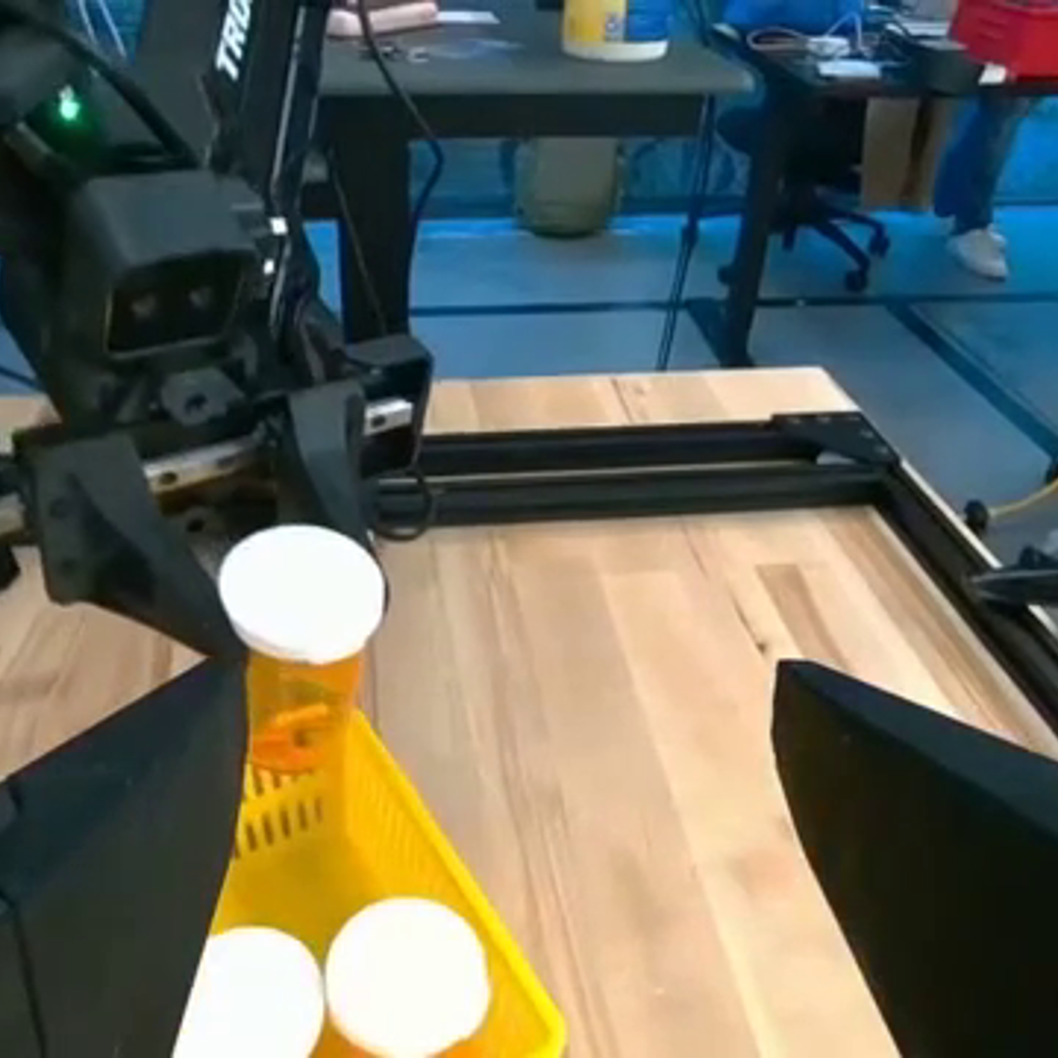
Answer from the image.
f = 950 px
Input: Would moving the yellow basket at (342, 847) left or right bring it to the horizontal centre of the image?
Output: right
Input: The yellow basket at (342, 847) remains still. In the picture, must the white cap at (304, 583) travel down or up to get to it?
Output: down
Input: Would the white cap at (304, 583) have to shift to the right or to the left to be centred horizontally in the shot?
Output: right
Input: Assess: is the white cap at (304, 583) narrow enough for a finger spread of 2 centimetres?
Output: no
